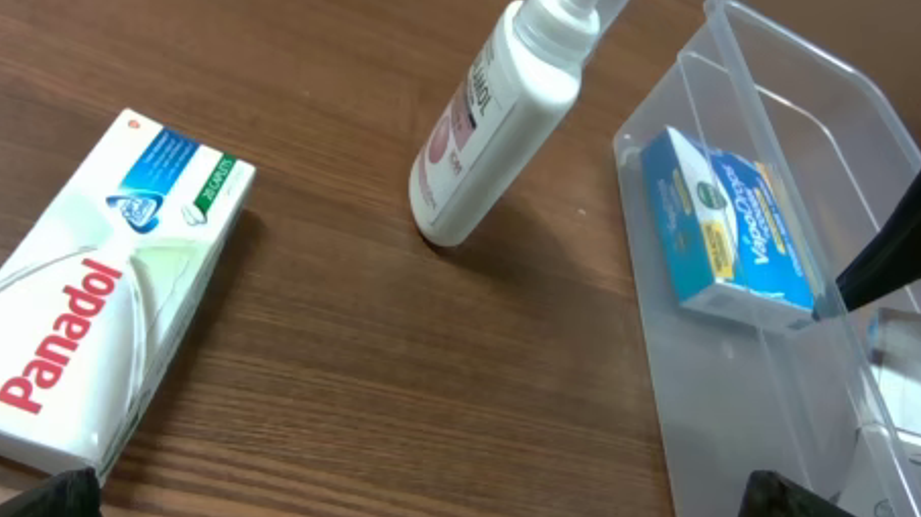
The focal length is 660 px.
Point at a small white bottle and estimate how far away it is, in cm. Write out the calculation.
Pixel: (515, 96)
Endpoints: (479, 51), (570, 107)
Span in pixels = √((570 - 479)² + (107 - 51)²) = 107 px
Real span ≈ 4.0 cm
Depth = focal length · real span / span in pixels = 660 · 4.0 / 107 = 24.7 cm
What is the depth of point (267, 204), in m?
0.273
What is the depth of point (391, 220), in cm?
29.7
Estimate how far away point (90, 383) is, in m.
0.181
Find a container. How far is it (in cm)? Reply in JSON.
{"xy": [769, 399], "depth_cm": 24.8}
